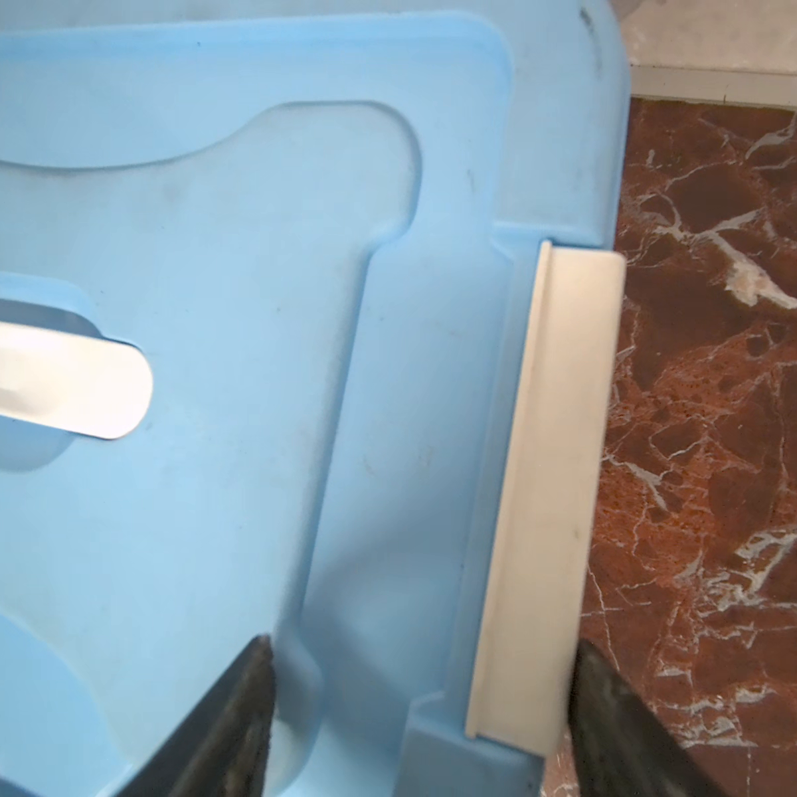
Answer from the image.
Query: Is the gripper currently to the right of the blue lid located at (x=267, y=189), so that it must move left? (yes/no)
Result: yes
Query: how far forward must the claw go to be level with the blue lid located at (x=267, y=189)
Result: About 2.7 in, forward only.
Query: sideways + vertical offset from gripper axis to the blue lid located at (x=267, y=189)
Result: Move the gripper 1.4 in to the left and 3.2 in up.
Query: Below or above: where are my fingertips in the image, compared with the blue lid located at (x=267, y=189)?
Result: In the image, the fingertips are below the blue lid located at (x=267, y=189).
